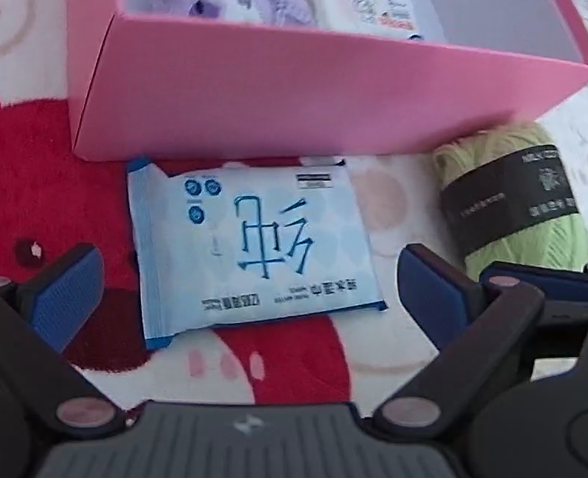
The point at (517, 109) sits 12.1 inches from the camera.
For the point at (289, 208) versus the point at (67, 223), the deeper object is the point at (289, 208).
The vector from the point at (348, 29) to the point at (67, 223) has a length of 7.9 inches.
The distance between the lens and the point at (269, 85) is 8.2 inches.
